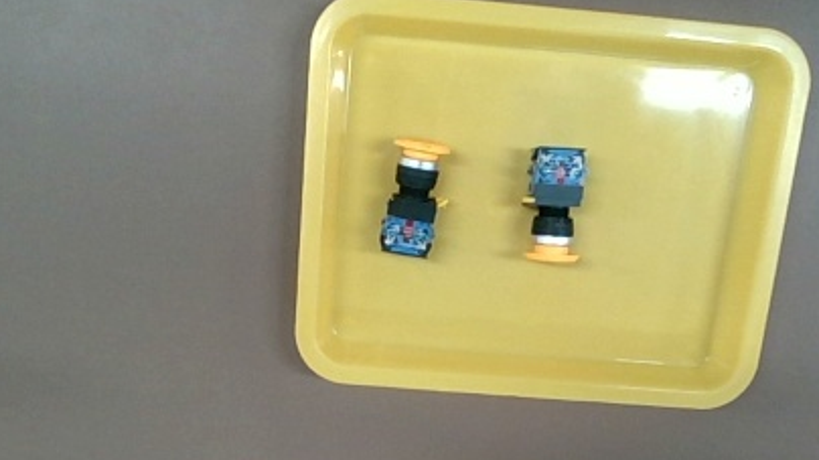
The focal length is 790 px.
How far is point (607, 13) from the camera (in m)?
0.515
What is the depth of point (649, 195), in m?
0.562
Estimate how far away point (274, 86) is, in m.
0.541
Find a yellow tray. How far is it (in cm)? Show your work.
Pixel: (684, 108)
Endpoints: (304, 183), (783, 219)
Apparent size = sqrt((783 - 304)**2 + (219 - 183)**2) = 480 px
Physical size ~ 33.4 cm
Depth = focal length * physical size / apparent size = 790 * 33.4 / 480 = 55.0 cm
